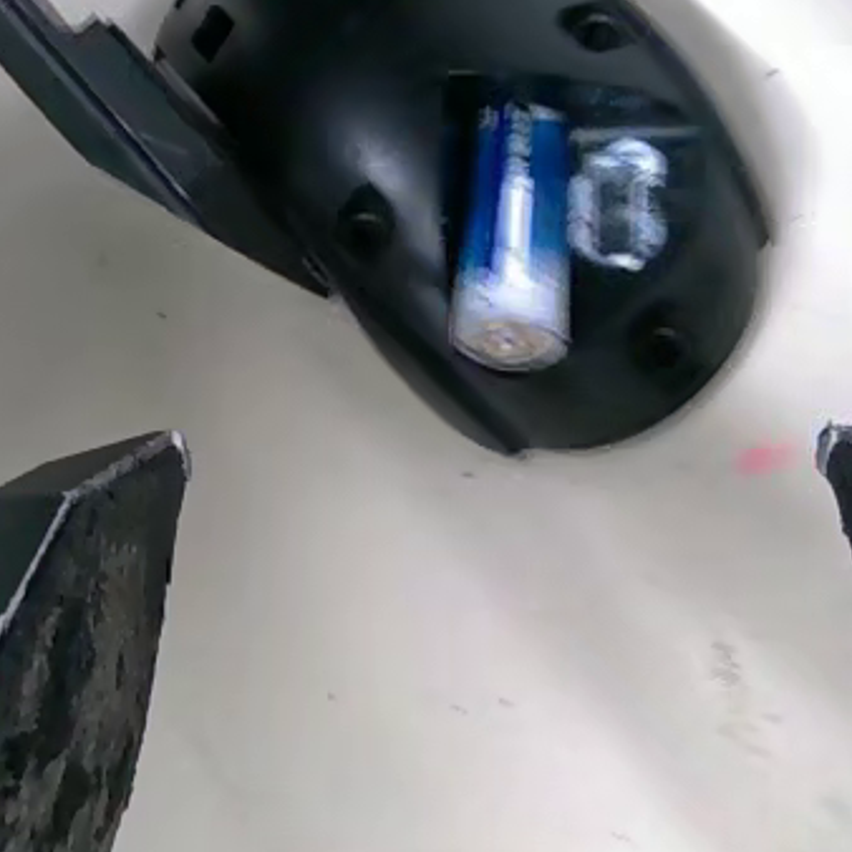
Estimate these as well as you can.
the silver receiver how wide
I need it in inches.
0.5 inches
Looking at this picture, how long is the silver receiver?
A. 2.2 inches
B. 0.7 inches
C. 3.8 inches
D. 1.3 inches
B.
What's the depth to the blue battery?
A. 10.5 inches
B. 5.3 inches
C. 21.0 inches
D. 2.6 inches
B.
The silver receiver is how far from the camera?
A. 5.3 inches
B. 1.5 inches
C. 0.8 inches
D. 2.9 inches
A.
